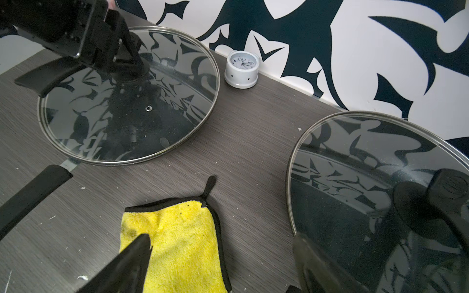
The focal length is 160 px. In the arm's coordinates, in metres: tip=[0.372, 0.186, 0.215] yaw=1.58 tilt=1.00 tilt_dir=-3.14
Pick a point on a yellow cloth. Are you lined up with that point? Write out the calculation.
Yellow cloth: pixel (184, 269)
Spot straight below the gripper: (227, 248)
Error right in the image: about -0.058 m
Error up in the image: about -0.023 m
Image right, in the arm's axes = (cos(yaw), sin(yaw)) = (cos(1.58), sin(1.58)) = (-0.009, 1.000)
Image up, in the arm's axes = (-sin(yaw), cos(yaw)) = (-1.000, -0.009)
Move = error right * image right + error up * image up = -0.058 * (-0.009, 1.000) + (-0.023) * (-1.000, -0.009) = (0.024, -0.058) m
New position = tip + move = (0.372, 0.186) + (0.024, -0.058) = (0.396, 0.128) m
Length of the move = sqrt(0.024^2 + (-0.058)^2) = 0.063 m
Lined up (within 0.02 m)? 0.063 >= 0.02, so no
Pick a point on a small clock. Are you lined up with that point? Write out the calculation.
Small clock: pixel (241, 70)
Spot straight below the gripper: (227, 248)
Error right in the image: about 0.030 m
Error up in the image: about 0.336 m
Image right, in the arm's axes = (cos(yaw), sin(yaw)) = (cos(1.58), sin(1.58)) = (-0.009, 1.000)
Image up, in the arm's axes = (-sin(yaw), cos(yaw)) = (-1.000, -0.009)
Move = error right * image right + error up * image up = 0.030 * (-0.009, 1.000) + 0.336 * (-1.000, -0.009) = (-0.336, 0.027) m
New position = tip + move = (0.372, 0.186) + (-0.336, 0.027) = (0.036, 0.213) m
Length of the move = sqrt((-0.336)^2 + 0.027^2) = 0.337 m
Lined up (within 0.02 m)? 0.337 >= 0.02, so no
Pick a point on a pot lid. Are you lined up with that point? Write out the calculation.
Pot lid: pixel (108, 122)
Spot straight below the gripper: (227, 248)
Error right in the image: about -0.196 m
Error up in the image: about 0.162 m
Image right, in the arm's axes = (cos(yaw), sin(yaw)) = (cos(1.58), sin(1.58)) = (-0.009, 1.000)
Image up, in the arm's axes = (-sin(yaw), cos(yaw)) = (-1.000, -0.009)
Move = error right * image right + error up * image up = -0.196 * (-0.009, 1.000) + 0.162 * (-1.000, -0.009) = (-0.160, -0.197) m
New position = tip + move = (0.372, 0.186) + (-0.160, -0.197) = (0.212, -0.011) m
Length of the move = sqrt((-0.160)^2 + (-0.197)^2) = 0.254 m
Lined up (within 0.02 m)? 0.254 >= 0.02, so no
